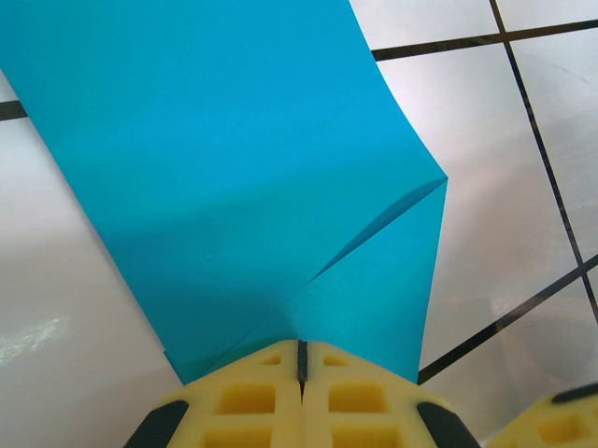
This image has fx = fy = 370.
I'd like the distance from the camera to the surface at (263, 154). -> 10.1 cm
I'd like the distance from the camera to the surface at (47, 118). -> 8.1 cm
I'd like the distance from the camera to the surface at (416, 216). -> 11.8 cm
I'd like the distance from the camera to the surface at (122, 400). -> 8.1 cm
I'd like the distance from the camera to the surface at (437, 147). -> 12.7 cm
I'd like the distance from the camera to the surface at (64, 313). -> 7.8 cm
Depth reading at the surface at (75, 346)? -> 7.8 cm
